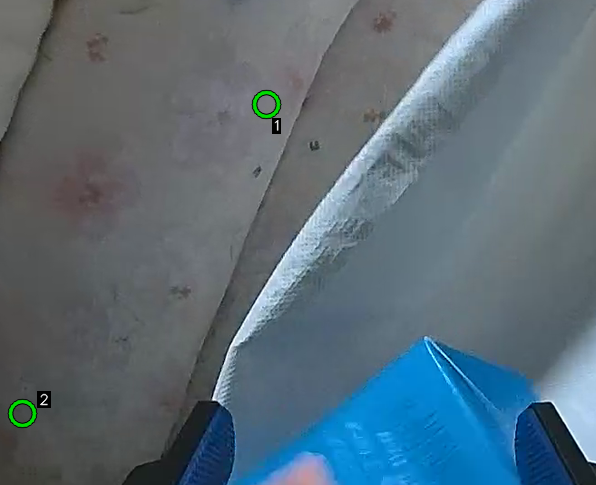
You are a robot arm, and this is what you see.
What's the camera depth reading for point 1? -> roughly 232 mm
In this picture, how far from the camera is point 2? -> roughly 182 mm
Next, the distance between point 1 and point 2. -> roughly 156 mm
